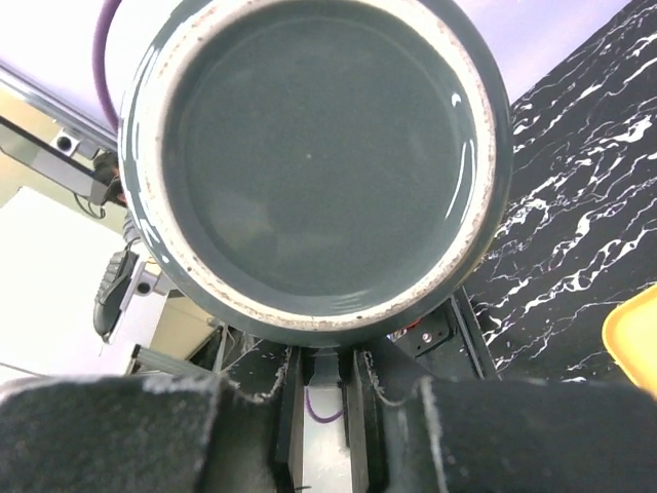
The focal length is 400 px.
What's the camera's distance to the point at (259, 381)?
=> Roughly 7.4 cm
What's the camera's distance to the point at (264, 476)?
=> Roughly 5.8 cm
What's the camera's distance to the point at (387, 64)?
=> Roughly 7.3 cm
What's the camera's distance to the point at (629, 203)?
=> Roughly 46.3 cm
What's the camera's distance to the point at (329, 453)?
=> Roughly 63.0 cm
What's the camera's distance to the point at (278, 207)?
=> Roughly 8.0 cm
